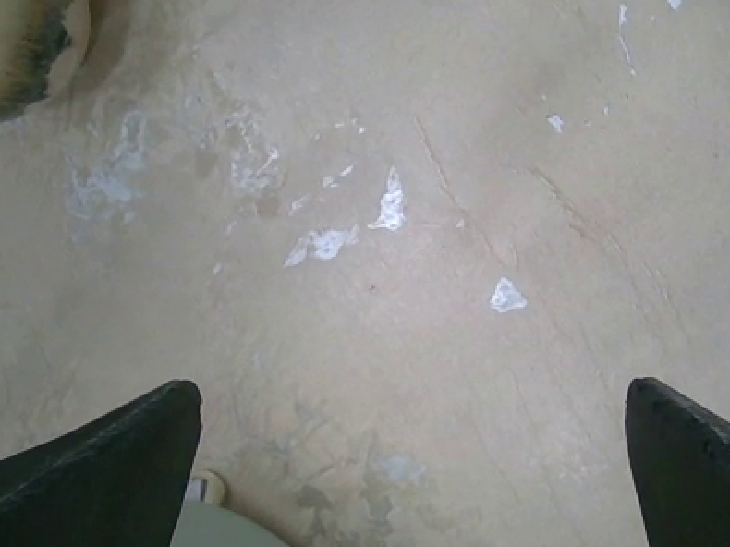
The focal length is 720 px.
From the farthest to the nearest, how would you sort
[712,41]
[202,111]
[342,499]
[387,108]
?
[342,499] → [202,111] → [387,108] → [712,41]

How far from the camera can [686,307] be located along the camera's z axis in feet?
1.056

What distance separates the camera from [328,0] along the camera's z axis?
33.5cm

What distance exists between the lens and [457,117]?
0.331 m

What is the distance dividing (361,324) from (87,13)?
7.49 inches

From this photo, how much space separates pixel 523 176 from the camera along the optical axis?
0.329 meters

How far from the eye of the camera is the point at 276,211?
14.31 inches

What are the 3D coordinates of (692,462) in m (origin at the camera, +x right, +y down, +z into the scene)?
(0.050, 0.029, 0.104)

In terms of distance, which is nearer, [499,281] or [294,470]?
[499,281]

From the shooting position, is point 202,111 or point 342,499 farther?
point 342,499

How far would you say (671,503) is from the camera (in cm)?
11.3

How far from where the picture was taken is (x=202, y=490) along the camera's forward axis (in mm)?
394

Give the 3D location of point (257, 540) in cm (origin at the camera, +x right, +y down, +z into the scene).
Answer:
(-5.2, 13.2, 36.3)

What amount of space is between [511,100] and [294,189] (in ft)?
0.370

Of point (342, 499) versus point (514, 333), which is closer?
point (514, 333)

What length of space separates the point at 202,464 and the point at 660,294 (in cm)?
25.9

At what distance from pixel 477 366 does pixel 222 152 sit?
16.4 centimetres

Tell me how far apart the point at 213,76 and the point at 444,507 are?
246 millimetres

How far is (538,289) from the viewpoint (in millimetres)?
338

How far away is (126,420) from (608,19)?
27.1 centimetres

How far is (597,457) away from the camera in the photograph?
1.142 ft

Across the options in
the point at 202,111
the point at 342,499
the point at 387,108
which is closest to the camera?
the point at 387,108

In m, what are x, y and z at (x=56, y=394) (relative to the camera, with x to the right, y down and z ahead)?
(-0.170, 0.067, 0.419)
